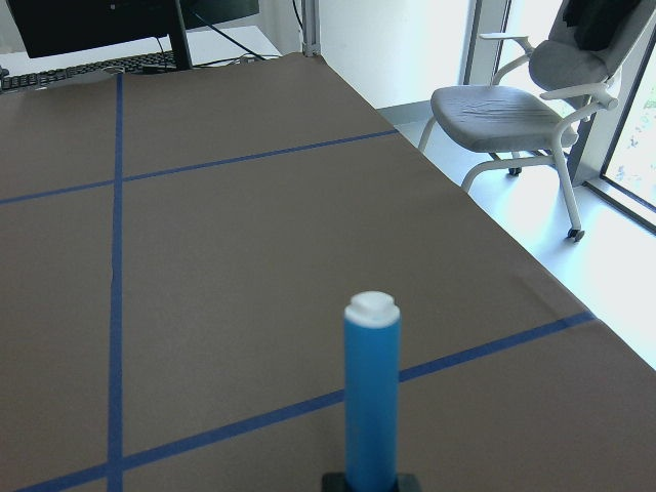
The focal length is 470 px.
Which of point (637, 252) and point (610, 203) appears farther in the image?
point (610, 203)

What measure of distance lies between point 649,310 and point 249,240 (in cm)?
163.8

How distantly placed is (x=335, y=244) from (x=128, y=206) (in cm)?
26.3

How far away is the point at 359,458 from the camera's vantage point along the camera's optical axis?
13.9 cm

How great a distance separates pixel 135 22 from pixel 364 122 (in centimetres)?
59.4

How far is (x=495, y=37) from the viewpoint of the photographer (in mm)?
1872

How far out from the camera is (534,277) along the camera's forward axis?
18.25 inches

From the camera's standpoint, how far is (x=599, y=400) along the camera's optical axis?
14.05 inches

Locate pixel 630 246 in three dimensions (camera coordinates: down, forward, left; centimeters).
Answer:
(0.9, 189.2, -121.4)

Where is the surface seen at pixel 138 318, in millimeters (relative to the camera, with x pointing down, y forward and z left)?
(68, 432, 173)

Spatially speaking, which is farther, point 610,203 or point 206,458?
point 610,203

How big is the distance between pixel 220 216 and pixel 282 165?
0.135m

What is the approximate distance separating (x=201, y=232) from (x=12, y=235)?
8.42 inches

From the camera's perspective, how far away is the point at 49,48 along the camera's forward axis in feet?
3.093

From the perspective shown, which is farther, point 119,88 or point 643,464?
point 119,88

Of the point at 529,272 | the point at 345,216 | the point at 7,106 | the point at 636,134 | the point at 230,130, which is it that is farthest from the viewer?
the point at 636,134

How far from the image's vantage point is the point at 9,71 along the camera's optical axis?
123.1cm

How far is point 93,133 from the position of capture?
2.410 ft

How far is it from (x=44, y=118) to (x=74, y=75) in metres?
0.433

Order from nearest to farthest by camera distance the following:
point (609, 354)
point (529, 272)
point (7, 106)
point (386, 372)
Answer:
point (386, 372), point (609, 354), point (529, 272), point (7, 106)

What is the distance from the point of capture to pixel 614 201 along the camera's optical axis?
2118 millimetres

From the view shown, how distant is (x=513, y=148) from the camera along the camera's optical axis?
64.72 inches

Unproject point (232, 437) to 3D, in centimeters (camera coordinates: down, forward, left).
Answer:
(13.9, 34.0, 6.9)
